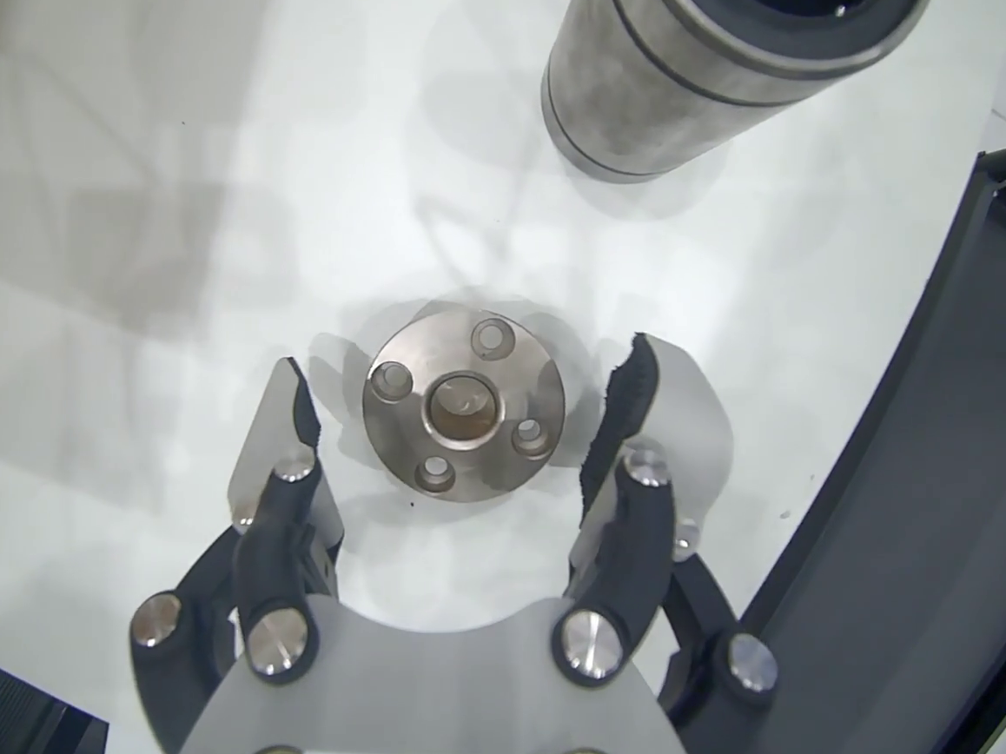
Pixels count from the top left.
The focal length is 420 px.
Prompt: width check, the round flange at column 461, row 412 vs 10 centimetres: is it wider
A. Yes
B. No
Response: B.

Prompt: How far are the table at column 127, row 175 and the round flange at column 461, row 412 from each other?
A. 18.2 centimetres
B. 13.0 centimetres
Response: B.

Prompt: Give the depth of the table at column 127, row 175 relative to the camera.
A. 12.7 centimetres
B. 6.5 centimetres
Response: A.

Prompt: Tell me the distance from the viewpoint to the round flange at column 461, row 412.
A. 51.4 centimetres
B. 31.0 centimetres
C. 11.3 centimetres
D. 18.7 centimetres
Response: C.

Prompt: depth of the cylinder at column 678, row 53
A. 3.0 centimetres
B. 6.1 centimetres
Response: B.

